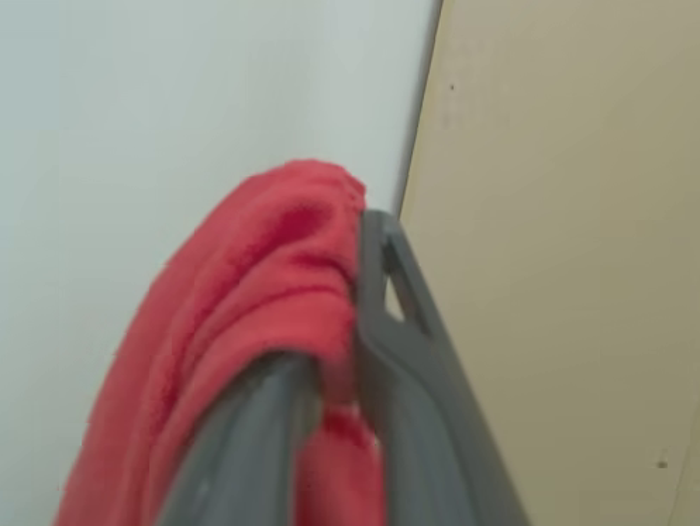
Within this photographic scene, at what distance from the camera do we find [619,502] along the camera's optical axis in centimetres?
90.6

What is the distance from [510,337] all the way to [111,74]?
60.6 cm

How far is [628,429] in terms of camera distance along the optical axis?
0.895 meters

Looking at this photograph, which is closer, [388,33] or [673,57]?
[673,57]

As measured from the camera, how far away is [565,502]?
922 mm

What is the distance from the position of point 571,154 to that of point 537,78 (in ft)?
0.369

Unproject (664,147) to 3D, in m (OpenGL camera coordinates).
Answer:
(0.392, 0.146, -0.858)

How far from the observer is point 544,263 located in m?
0.921

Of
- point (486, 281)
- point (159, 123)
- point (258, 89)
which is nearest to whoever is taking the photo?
point (159, 123)

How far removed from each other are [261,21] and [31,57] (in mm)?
307

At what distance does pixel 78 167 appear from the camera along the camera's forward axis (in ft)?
2.021

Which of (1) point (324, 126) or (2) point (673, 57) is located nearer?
(2) point (673, 57)

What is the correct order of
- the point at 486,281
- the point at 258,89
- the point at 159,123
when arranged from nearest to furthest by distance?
the point at 159,123 → the point at 258,89 → the point at 486,281

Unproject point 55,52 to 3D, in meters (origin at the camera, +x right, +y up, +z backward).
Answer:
(-0.252, 0.179, -0.560)

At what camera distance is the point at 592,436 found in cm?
91.1

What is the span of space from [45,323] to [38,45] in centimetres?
25.6

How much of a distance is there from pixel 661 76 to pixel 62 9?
700mm

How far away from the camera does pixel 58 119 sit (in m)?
0.582

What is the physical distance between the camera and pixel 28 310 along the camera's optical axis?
617mm

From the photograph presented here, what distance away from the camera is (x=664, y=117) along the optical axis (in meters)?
0.855

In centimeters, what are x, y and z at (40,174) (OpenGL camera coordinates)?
(-27.3, 7.8, -58.4)

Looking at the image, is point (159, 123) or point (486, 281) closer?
point (159, 123)

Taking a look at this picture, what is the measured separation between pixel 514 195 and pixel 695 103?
245 millimetres
